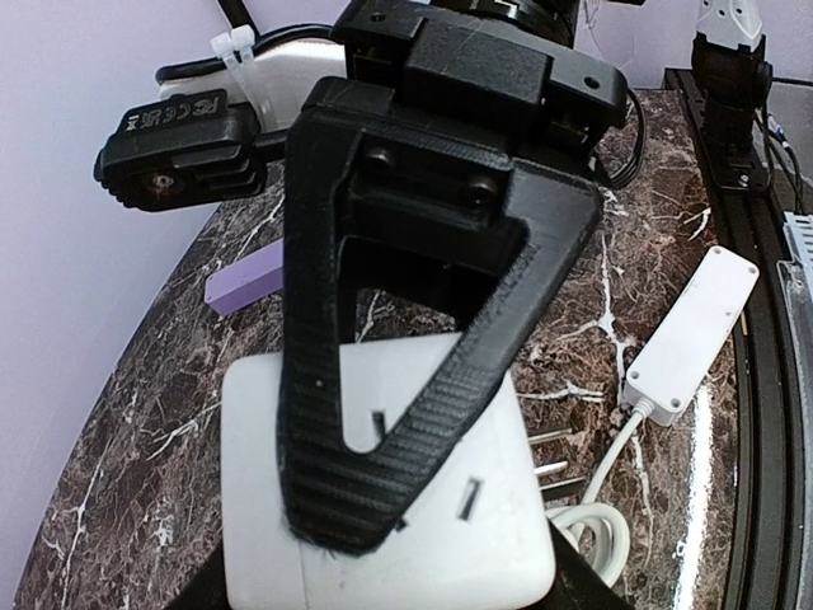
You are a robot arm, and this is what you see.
Input: The white plug at 665,378 and the small purple box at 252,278, which one is more close to the robot fingers?
Output: white plug
